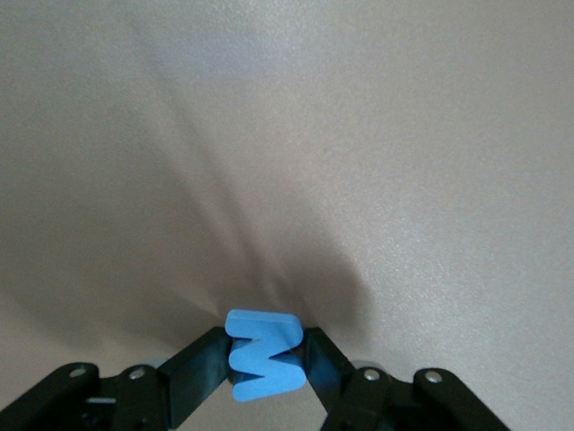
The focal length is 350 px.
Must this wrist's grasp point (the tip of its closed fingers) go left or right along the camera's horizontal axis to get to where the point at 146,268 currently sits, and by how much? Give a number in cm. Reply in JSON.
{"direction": "left", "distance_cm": 4.8}

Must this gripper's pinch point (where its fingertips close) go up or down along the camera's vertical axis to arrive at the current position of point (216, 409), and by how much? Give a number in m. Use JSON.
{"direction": "down", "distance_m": 0.023}

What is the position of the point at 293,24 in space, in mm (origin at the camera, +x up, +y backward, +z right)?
(72, -128, 1)

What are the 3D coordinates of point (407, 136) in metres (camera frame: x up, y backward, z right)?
(0.033, -0.136, 0.046)

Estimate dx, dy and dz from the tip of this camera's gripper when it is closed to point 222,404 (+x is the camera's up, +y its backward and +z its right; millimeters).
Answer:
(-20, 11, -19)

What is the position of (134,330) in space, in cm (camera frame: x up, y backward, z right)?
(-4.7, -14.6, -6.6)

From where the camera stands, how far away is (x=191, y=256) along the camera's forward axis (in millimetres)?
142

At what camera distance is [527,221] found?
143 millimetres

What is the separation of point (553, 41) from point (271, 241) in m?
0.13

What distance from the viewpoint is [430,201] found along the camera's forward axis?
0.14m

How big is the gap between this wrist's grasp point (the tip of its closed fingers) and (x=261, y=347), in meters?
0.03

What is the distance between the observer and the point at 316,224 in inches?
5.55

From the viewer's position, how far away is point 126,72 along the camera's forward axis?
129 mm

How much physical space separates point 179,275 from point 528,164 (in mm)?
149

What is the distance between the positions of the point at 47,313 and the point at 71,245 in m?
0.03

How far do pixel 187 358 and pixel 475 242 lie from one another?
4.82 inches

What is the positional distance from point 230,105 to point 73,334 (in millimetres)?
116

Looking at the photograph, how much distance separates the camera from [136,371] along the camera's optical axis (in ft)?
0.36

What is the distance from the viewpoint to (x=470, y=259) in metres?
0.15

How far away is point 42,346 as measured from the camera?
0.15 m

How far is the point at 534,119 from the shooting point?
0.14 meters

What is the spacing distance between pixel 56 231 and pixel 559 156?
8.05 inches
